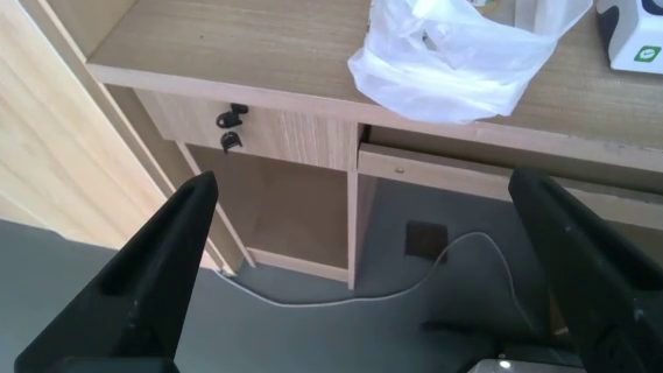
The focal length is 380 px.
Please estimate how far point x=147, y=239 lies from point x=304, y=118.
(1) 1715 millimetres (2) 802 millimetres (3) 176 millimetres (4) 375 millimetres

(4)

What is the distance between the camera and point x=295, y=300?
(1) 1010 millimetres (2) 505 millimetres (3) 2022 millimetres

(1)

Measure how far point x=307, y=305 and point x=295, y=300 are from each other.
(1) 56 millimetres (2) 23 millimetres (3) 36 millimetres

(3)

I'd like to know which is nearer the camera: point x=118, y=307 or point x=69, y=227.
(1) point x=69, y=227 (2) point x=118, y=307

(2)

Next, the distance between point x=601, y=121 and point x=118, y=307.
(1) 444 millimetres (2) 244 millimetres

(1)

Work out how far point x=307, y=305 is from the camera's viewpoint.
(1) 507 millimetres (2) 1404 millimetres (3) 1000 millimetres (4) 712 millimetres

(3)

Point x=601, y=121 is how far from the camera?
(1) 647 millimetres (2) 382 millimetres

(2)

